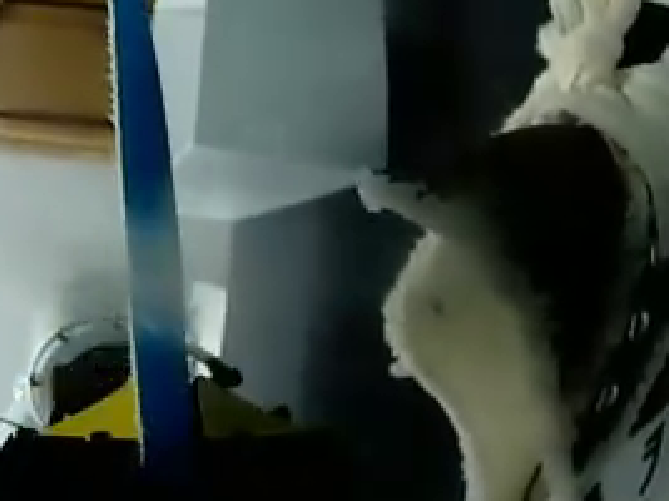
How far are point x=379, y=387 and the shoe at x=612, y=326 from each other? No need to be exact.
about 11 inches
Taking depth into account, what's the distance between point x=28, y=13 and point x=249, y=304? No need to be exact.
about 45 inches
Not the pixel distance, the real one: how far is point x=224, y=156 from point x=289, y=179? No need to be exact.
about 3 inches
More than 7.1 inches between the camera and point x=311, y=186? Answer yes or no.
yes
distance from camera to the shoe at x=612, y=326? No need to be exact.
about 4 inches
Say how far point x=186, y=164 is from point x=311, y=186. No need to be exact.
about 4 inches
